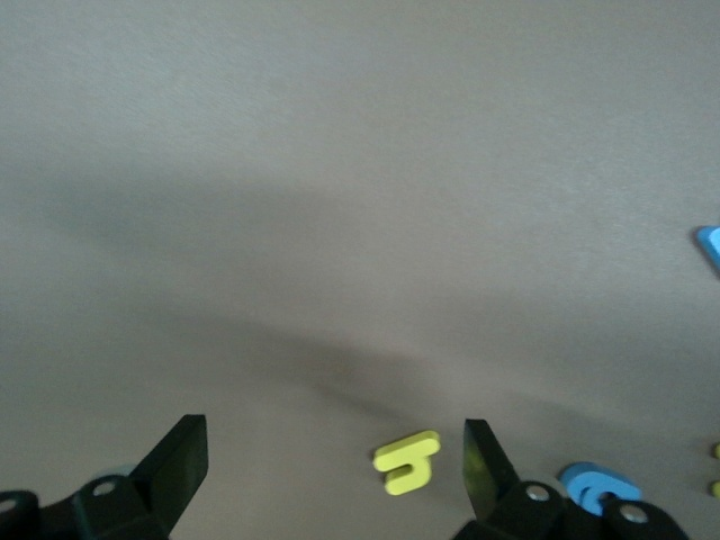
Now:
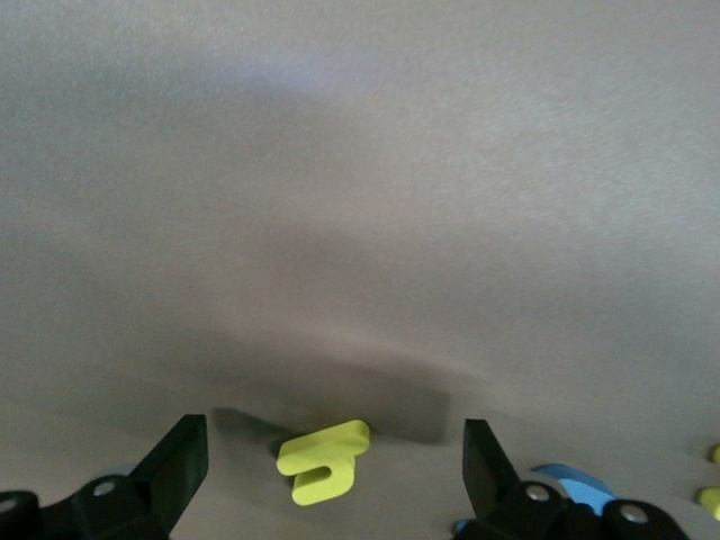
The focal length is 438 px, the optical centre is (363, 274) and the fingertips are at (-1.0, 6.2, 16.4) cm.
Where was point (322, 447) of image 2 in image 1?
[405, 449]
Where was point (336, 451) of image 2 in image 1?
[416, 452]
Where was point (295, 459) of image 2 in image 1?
[386, 459]
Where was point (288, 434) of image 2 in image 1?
[381, 441]
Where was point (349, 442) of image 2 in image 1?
[425, 445]
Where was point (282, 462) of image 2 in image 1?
[377, 462]
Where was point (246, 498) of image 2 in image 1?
[347, 491]
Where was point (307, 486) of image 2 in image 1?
[396, 480]
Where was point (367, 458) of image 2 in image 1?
[439, 457]
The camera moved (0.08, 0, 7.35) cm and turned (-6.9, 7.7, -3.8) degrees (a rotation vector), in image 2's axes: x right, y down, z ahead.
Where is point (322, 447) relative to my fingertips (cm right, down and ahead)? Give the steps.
In image 1: (405, 449)
Lens distortion: small
With the camera's turn undone = (405, 449) rotated by (6.9, -7.7, 3.8) degrees = (336, 390)
Shift in y = 390 − 447 = -57 px
Pixels from centre = 390 − 274 = 116 px
Depth = (focal length × move down − pixels from centre × move ahead) / shift = (438 × 0 − 116 × 7.35) / (-57) = (0 − 852.6) / (-57) = -852.6 / (-57) = 15.0 cm
Right of the camera = (x − centre x) × depth / focal length = (322 − 363) × 15.0 / 438 = -1.4 cm
Down from the camera = (y − centre y) × depth / focal length = (447 − 274) × 15.0 / 438 = 5.9 cm
Offset = (right, down, depth) − fingertips = (-1.4, 5.9, 15.0) − (-1.0, 6.2, 16.4) = (-0.4, -0.3, -1.4) cm
Is that point where the fingertips would close? yes
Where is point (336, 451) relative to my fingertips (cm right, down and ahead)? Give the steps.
In image 1: (416, 452)
Lens distortion: small
With the camera's turn undone = (416, 452) rotated by (6.9, -7.7, 3.8) degrees = (346, 393)
Shift in y = 393 − 451 = -58 px
Pixels from centre = 393 − 274 = 119 px
Depth = (focal length × move down − pixels from centre × move ahead) / shift = (438 × 0 − 119 × 7.35) / (-58) = (0 − 874.65) / (-58) = -874.65 / (-58) = 15.1 cm
Right of the camera = (x − centre x) × depth / focal length = (336 − 363) × 15.1 / 438 = -0.9 cm
Down from the camera = (y − centre y) × depth / focal length = (451 − 274) × 15.1 / 438 = 6.1 cm
Offset = (right, down, depth) − fingertips = (-0.9, 6.1, 15.1) − (-1.0, 6.2, 16.4) = (0.1, -0.1, -1.3) cm
Is that point where the fingertips would close? yes
